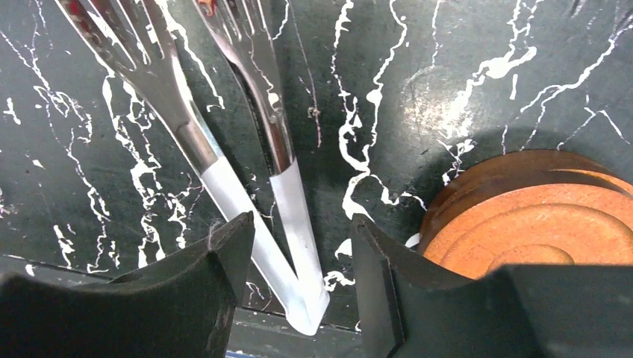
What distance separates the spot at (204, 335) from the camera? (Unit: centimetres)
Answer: ~8.0 cm.
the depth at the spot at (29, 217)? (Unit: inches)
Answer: ~9.3 in.
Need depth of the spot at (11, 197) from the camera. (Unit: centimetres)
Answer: ~22.9 cm.
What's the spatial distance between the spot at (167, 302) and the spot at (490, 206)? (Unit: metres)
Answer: ~0.132 m.
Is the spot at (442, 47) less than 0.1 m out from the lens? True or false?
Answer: False.
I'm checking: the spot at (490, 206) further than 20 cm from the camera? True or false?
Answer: False.
